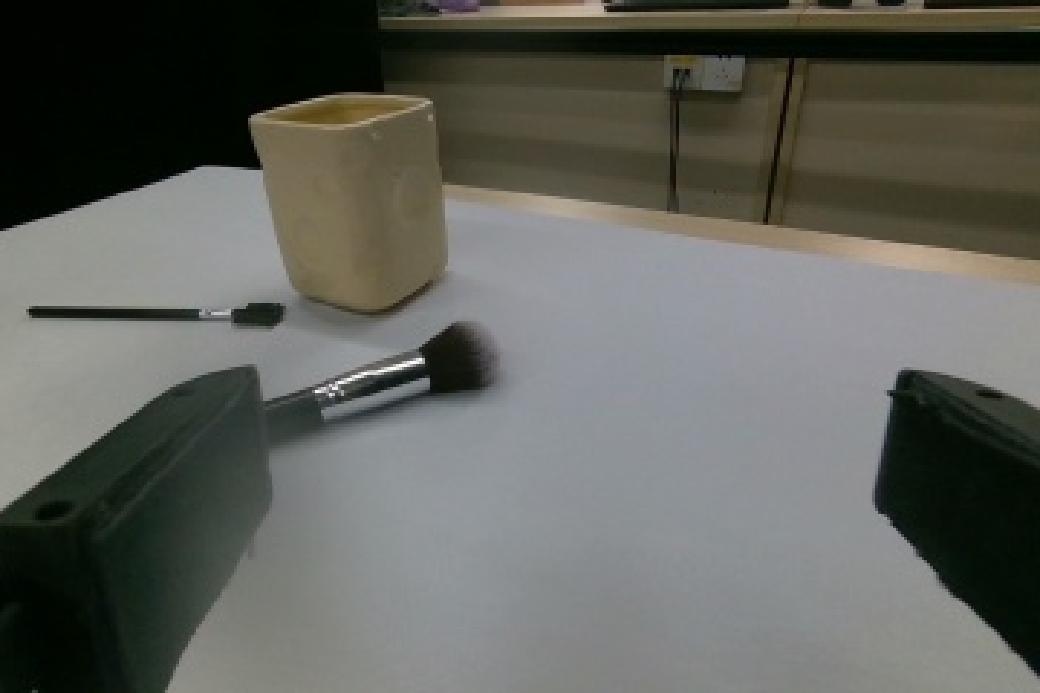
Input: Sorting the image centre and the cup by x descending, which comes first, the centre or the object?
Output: The centre
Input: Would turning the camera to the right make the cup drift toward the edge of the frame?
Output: Yes
